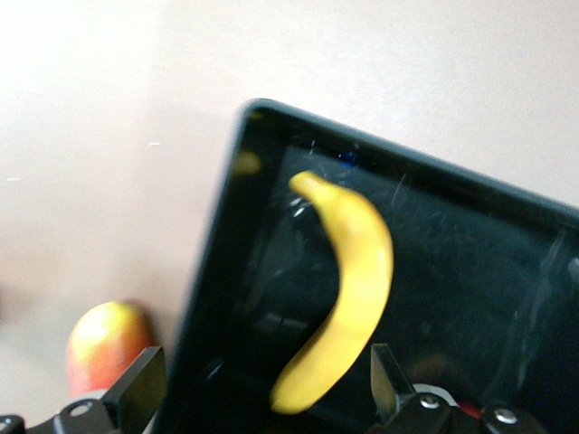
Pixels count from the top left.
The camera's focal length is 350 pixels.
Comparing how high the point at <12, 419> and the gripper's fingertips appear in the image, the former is lower.
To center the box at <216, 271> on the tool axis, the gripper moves 3.7 centimeters to the left and 2.5 centimeters up.
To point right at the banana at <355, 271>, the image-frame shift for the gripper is up.
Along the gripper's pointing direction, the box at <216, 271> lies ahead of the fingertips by 5.8 centimeters.
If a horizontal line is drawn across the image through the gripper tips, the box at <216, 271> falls above it.
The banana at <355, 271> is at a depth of 24.3 centimeters.
